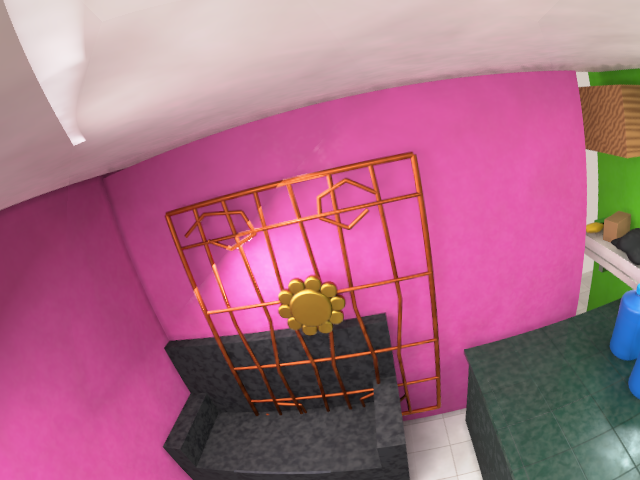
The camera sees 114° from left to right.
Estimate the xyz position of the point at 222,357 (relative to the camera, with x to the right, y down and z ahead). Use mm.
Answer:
(-715, 862, 2189)

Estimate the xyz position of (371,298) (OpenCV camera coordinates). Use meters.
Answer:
(0.330, 0.374, 2.026)

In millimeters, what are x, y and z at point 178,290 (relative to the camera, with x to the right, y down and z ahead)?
(-1010, 360, 2136)

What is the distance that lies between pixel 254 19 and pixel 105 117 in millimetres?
456

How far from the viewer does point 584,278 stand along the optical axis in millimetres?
3327

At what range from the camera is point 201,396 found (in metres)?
2.33

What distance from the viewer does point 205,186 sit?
1.86 meters

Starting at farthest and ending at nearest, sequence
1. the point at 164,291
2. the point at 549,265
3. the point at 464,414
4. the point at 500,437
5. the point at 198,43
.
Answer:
the point at 464,414 → the point at 164,291 → the point at 549,265 → the point at 500,437 → the point at 198,43

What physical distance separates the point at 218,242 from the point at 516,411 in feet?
6.50

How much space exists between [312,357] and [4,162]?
6.471 ft

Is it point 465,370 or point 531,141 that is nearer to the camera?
point 531,141

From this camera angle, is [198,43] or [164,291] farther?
[164,291]

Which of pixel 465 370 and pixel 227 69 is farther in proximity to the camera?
pixel 465 370

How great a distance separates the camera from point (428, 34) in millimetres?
634

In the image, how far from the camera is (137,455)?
5.131 feet

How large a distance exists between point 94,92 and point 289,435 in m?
2.39

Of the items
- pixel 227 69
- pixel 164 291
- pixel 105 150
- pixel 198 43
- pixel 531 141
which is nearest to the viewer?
pixel 198 43

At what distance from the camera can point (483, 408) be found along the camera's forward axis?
1680 millimetres

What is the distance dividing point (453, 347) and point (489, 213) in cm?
100.7

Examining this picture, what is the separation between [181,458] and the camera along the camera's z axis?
6.075 ft

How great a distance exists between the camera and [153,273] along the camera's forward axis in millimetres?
2108

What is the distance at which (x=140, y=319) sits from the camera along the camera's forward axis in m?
2.05

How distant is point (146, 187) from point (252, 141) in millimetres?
796
